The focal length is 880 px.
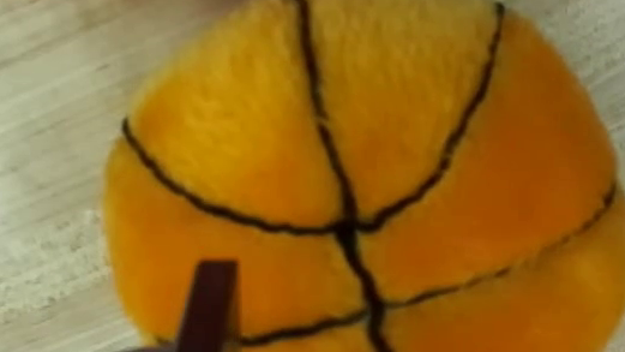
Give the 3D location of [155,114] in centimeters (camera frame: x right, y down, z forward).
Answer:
(-3.7, -1.4, 20.7)

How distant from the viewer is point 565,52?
0.28m

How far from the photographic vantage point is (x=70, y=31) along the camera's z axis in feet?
0.88

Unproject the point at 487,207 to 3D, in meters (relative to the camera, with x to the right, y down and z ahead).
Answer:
(0.037, 0.007, 0.188)

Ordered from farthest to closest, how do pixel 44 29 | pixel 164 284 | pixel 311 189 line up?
pixel 44 29, pixel 164 284, pixel 311 189

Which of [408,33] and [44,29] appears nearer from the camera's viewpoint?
[408,33]

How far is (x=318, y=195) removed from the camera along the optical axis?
0.18m

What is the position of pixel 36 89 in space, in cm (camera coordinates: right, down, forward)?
(-8.6, -2.7, 27.5)

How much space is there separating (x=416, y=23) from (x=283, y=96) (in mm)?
35

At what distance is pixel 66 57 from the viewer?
272 millimetres

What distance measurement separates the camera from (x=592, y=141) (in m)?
0.21

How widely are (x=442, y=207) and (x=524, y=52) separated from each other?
4.7cm

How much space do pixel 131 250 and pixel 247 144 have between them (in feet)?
0.15

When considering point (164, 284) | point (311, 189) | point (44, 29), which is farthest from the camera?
point (44, 29)

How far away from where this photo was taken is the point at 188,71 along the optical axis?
206 mm

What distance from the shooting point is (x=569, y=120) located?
0.673 feet

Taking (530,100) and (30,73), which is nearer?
(530,100)

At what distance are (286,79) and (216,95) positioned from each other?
0.056 feet

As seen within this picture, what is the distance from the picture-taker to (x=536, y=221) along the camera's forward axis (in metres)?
0.19

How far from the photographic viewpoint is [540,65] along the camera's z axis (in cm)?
21.0

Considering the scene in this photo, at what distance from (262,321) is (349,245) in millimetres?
27

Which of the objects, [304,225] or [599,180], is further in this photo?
[599,180]

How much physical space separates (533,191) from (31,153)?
0.17 metres
